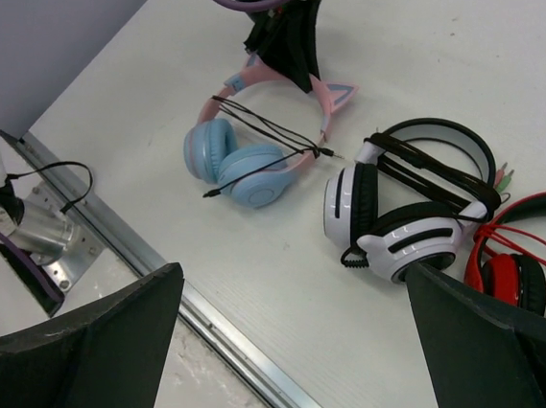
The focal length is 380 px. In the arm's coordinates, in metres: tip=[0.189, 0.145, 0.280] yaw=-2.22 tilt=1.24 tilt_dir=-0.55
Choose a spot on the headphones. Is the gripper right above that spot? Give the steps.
Headphones: at (426, 231)
Spot straight below the gripper: (370, 331)
Gap right in the image: about 0.066 m
Gap up in the image: about 0.077 m
Image right, in the arm's axes = (cos(yaw), sin(yaw)) = (cos(-2.22), sin(-2.22)) = (-0.605, -0.797)
Image up, in the arm's axes = (-sin(yaw), cos(yaw)) = (0.797, -0.605)
Move = gap right * image right + gap up * image up = 0.066 * (-0.605, -0.797) + 0.077 * (0.797, -0.605) = (0.021, -0.099) m
Goal = tip + move = (0.189, 0.145) + (0.021, -0.099) = (0.210, 0.046) m
Distance to move = sqrt(0.021^2 + (-0.099)^2) = 0.101 m
Lined up (within 0.02 m)? 0.101 >= 0.02, so no
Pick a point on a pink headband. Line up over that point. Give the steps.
Pink headband: at (333, 95)
Spot straight below the gripper: (370, 331)
Gap right in the image: about -0.019 m
Gap up in the image: about 0.290 m
Image right, in the arm's axes = (cos(yaw), sin(yaw)) = (cos(-2.22), sin(-2.22)) = (-0.605, -0.797)
Image up, in the arm's axes = (-sin(yaw), cos(yaw)) = (0.797, -0.605)
Move = gap right * image right + gap up * image up = -0.019 * (-0.605, -0.797) + 0.290 * (0.797, -0.605) = (0.243, -0.160) m
Goal = tip + move = (0.189, 0.145) + (0.243, -0.160) = (0.432, -0.015) m
Distance to move = sqrt(0.243^2 + (-0.160)^2) = 0.291 m
Lined up to begin with (within 0.02 m)? 0.291 >= 0.02, so no
